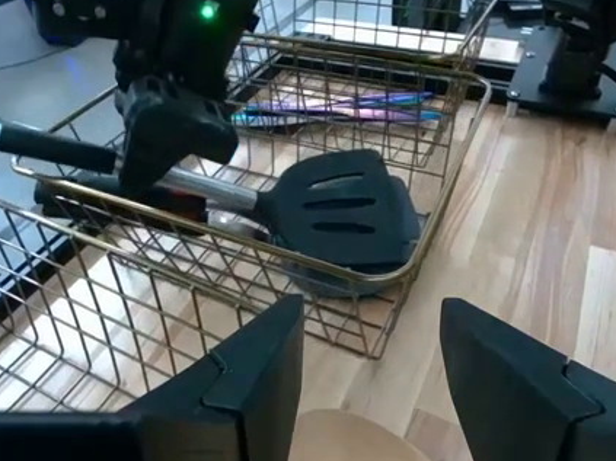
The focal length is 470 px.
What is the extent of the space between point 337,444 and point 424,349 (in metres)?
0.093

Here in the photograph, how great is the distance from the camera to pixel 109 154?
316 millimetres

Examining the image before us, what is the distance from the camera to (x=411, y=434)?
0.290 meters

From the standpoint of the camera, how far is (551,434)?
61 millimetres

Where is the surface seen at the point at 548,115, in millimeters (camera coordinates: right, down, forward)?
(280, -134, 537)

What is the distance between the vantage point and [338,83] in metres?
0.648

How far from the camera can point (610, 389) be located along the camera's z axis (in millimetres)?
63

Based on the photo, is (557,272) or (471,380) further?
(557,272)

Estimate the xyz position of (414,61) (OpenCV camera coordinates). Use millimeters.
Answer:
(139, -219, 611)

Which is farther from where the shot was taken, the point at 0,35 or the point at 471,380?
the point at 0,35

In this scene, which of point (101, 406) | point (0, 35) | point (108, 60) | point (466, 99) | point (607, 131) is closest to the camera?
point (101, 406)

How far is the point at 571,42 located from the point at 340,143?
0.265 metres

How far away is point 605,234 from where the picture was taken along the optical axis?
0.393 m

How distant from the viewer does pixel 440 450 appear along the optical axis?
281 millimetres

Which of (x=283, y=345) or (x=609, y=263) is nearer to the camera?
(x=283, y=345)

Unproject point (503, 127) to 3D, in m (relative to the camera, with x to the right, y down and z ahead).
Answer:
(0.223, -0.118, 0.528)

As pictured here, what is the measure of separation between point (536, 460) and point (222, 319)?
32.7 centimetres

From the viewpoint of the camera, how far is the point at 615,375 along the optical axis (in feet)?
0.989

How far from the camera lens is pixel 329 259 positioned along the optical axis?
0.363m

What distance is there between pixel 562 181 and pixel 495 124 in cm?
11.7

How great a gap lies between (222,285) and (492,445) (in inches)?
13.17

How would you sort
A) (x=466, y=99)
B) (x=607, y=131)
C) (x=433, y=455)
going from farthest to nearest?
(x=466, y=99) → (x=607, y=131) → (x=433, y=455)

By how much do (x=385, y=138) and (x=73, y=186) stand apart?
1.128 ft
